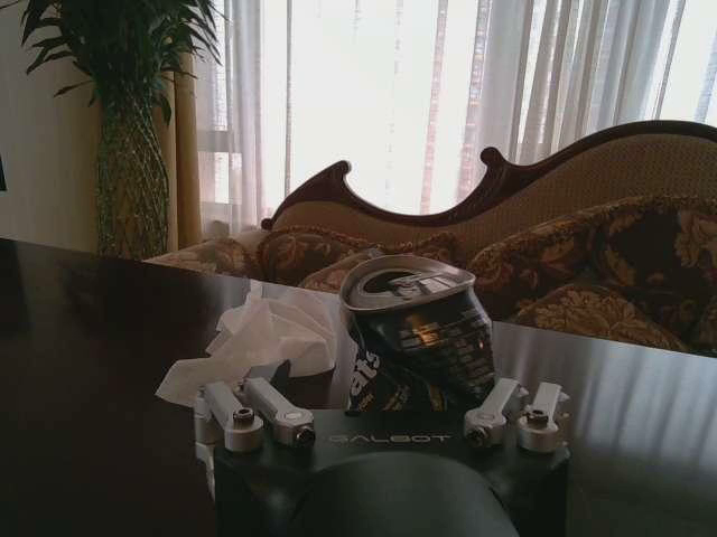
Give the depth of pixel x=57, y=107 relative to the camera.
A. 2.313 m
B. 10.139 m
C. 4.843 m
A. 2.313 m
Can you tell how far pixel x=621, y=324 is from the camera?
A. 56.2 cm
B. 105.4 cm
B. 105.4 cm
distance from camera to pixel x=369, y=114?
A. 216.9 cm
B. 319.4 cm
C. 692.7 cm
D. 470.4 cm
A. 216.9 cm
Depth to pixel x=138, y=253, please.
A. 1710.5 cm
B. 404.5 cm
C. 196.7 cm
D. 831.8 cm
C. 196.7 cm
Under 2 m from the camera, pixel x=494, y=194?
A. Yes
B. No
A. Yes
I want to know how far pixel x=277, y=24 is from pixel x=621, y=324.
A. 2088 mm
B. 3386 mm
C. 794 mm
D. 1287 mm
A. 2088 mm
